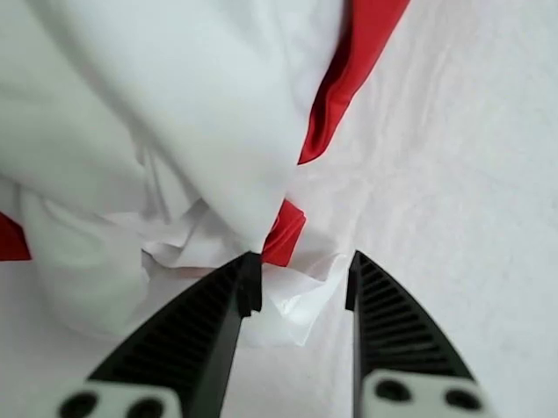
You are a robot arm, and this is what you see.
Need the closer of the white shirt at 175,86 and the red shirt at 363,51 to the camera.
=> white shirt
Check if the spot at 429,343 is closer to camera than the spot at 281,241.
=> yes
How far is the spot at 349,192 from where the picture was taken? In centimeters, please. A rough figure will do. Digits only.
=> 17
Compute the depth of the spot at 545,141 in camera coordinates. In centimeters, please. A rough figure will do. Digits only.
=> 16
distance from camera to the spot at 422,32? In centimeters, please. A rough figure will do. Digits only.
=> 14
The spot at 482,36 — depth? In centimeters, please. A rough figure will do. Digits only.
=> 14
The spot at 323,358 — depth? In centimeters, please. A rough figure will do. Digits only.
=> 20
